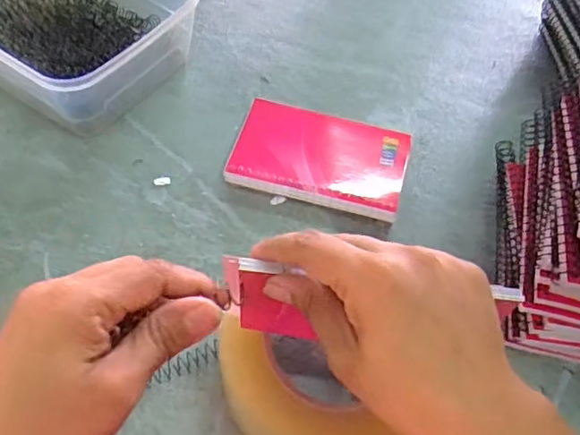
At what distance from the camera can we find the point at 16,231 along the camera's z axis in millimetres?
417

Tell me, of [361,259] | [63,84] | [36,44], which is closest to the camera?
[361,259]

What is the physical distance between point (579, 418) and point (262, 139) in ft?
0.96

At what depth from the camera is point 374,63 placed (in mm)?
545

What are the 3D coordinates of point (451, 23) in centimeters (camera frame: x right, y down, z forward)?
(16.3, -19.5, 58.3)

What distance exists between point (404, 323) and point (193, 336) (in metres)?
0.09

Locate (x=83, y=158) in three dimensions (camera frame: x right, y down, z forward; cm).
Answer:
(-16.4, -4.7, 46.1)

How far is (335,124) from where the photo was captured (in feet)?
1.55

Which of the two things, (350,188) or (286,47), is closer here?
(350,188)

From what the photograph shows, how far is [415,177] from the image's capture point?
46.8 centimetres

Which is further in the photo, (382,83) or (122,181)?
(382,83)

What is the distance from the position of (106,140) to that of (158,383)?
211 mm

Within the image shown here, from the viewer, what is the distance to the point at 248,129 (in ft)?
1.51

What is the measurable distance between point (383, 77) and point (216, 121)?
0.16 meters

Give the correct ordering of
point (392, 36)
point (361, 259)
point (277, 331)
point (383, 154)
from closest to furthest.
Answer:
point (361, 259) < point (277, 331) < point (383, 154) < point (392, 36)

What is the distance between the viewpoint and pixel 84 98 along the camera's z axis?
0.43m

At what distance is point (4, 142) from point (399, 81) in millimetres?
342

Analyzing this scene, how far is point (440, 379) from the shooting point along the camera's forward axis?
0.21 m

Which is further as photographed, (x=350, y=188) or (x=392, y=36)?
(x=392, y=36)

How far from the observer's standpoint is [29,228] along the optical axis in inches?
16.51

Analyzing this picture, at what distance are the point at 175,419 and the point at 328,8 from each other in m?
0.43

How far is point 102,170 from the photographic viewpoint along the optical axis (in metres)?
0.45

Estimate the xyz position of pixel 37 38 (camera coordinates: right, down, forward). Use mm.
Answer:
(-227, -161, 521)
